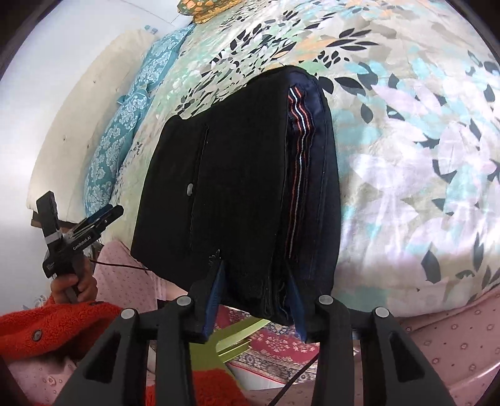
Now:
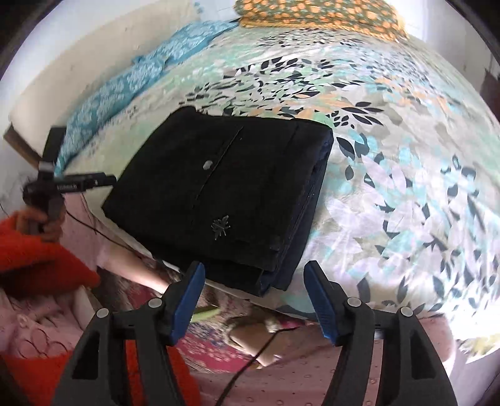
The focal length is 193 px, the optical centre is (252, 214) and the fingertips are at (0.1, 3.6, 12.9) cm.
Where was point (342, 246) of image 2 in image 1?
[390, 217]
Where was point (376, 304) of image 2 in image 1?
[448, 280]
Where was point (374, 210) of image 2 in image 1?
[415, 150]
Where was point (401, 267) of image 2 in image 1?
[471, 221]
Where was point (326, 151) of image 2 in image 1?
[316, 100]
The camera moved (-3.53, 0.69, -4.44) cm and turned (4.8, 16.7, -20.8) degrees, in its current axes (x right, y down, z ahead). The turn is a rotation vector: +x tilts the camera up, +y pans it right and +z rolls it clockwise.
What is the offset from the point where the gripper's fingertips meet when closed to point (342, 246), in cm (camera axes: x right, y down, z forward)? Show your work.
In image 1: (390, 217)
Lens distortion: too large to triangulate
Depth by eye ≈ 16.9 cm
Right of the camera ≈ 8.7 cm
Down from the camera ≈ 3.1 cm
Offset = (right, down, depth) - fingertips = (8.7, 3.1, 16.9) - (0.1, 3.6, 12.9) = (8.6, -0.5, 4.0) cm
Between the fingers? no
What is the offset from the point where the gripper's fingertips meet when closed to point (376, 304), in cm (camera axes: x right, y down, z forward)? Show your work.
In image 1: (448, 280)
Lens distortion: too large to triangulate
Depth by eye ≈ 14.4 cm
Right of the camera ≈ 12.0 cm
Down from the camera ≈ 8.8 cm
Offset = (right, down, depth) - fingertips = (12.0, 8.8, 14.4) - (0.1, 3.6, 12.9) = (11.9, 5.2, 1.5) cm
Between the fingers? no
